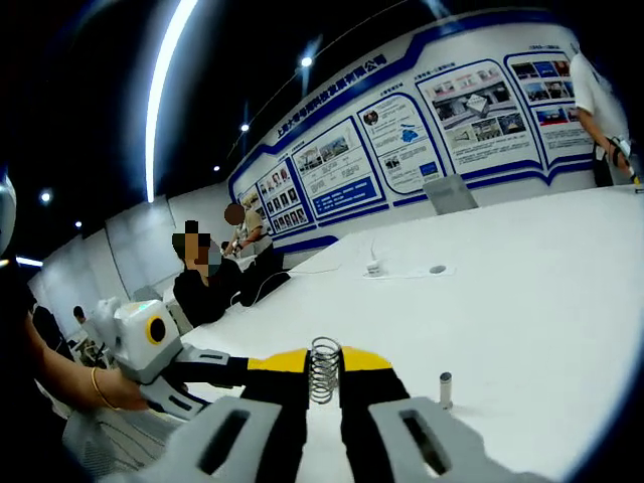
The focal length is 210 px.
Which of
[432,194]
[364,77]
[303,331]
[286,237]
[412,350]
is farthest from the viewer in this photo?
[286,237]

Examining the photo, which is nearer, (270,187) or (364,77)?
(364,77)

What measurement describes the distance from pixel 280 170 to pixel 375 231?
102.03 inches

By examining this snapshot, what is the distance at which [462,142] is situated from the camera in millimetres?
1493

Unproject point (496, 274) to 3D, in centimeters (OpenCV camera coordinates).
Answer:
(33.8, 5.1, 31.7)

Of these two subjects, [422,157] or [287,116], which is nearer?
[422,157]

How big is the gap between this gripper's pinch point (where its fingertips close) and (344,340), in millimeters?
243

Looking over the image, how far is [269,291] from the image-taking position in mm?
775

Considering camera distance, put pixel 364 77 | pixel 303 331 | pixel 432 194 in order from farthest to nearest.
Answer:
pixel 364 77 > pixel 432 194 > pixel 303 331

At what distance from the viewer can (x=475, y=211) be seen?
75.1 cm

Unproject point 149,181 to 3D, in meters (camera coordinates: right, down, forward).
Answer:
(-2.908, -1.105, 2.447)

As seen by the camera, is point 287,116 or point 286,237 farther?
point 286,237

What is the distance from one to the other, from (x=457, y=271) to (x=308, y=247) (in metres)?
3.207

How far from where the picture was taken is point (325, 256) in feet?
3.273

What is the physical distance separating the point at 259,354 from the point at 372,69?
2.577m

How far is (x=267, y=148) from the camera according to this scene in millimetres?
3164

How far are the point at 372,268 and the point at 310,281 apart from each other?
0.857 ft

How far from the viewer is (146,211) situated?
329.9 centimetres

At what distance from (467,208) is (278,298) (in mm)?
1348

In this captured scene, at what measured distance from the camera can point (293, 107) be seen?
2.488m

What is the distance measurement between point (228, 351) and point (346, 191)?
7.981ft

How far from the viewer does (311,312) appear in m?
0.497

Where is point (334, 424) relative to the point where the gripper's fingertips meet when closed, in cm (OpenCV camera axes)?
(0.6, 14.2, 5.8)

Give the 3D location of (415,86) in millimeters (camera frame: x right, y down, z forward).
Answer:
(878, -1604, 1488)

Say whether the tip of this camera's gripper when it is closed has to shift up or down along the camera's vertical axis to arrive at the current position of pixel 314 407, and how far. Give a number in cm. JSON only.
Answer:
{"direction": "down", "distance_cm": 14.4}

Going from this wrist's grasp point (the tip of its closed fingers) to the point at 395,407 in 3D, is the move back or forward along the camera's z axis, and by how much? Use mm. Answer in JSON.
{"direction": "back", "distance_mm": 75}

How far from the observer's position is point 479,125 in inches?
51.05
